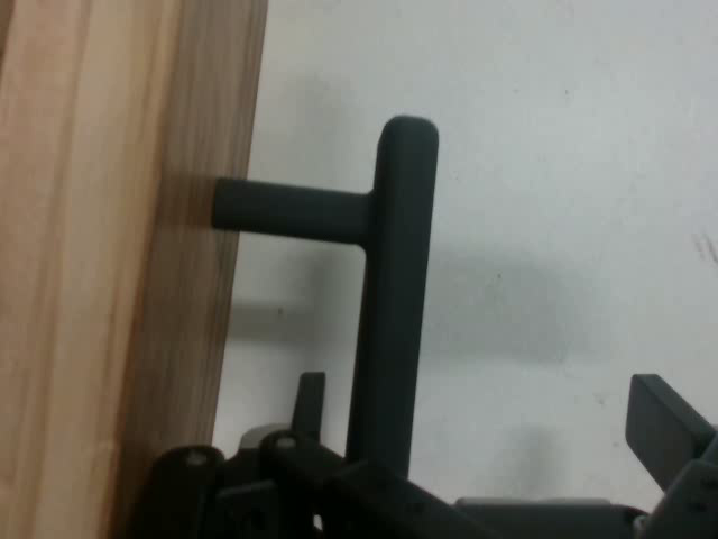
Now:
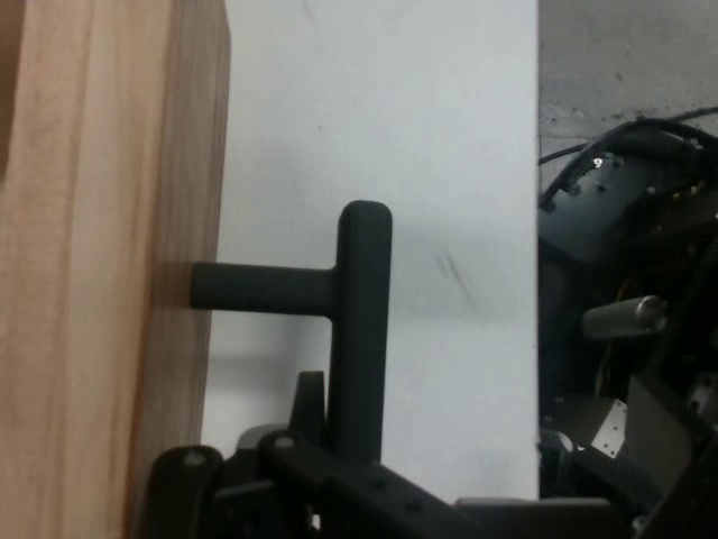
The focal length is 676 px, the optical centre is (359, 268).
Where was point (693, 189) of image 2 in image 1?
out of view
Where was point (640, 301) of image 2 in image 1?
out of view
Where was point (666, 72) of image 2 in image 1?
out of view
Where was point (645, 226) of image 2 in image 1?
out of view
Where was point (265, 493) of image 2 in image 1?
on the gripper
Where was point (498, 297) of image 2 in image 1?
out of view
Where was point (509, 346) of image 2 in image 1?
out of view
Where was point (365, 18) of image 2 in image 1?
out of view
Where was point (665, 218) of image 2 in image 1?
out of view
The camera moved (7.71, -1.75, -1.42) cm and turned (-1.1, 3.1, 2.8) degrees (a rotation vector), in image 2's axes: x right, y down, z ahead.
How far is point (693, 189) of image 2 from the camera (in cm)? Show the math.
In image 1: out of view, so can't triangulate
Estimated depth ≈ 67.7 cm
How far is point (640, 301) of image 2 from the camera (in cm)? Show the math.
In image 1: out of view, so can't triangulate
Estimated depth ≈ 59.7 cm
